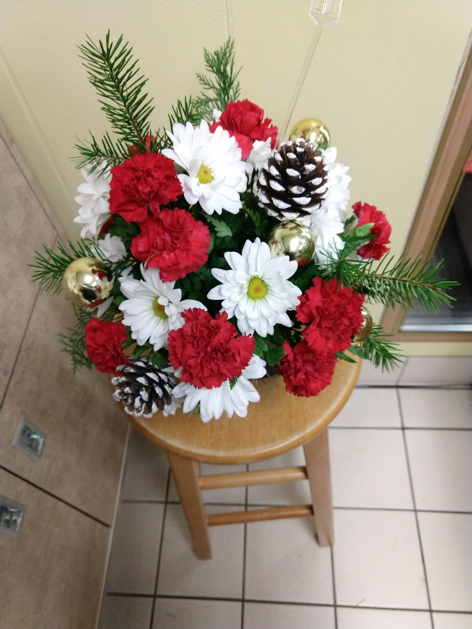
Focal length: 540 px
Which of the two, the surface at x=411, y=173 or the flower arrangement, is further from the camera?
surface at x=411, y=173
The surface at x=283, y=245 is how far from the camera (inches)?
16.8
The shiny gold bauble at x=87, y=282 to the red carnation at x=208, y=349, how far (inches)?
4.6
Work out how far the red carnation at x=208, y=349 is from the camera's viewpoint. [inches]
15.8
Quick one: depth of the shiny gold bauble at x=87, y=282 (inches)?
17.1
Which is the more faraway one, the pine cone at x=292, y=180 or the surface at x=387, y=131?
surface at x=387, y=131
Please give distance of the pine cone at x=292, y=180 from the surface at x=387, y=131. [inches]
11.1
